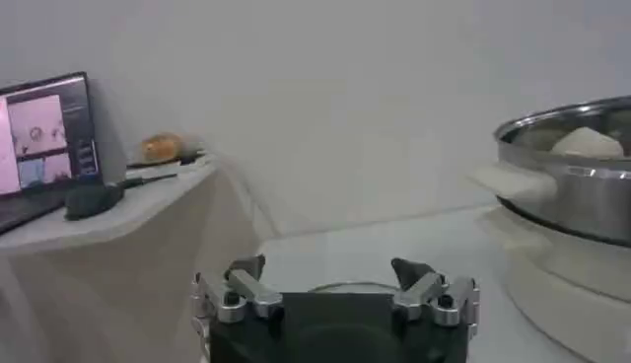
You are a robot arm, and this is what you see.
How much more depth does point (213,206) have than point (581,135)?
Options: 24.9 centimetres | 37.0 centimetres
37.0 centimetres
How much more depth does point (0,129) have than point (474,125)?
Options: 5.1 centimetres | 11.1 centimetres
11.1 centimetres
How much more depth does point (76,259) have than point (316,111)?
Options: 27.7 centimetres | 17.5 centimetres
17.5 centimetres
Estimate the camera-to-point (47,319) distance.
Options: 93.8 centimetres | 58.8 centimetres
93.8 centimetres
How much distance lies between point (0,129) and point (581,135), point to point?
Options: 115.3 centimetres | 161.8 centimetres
115.3 centimetres
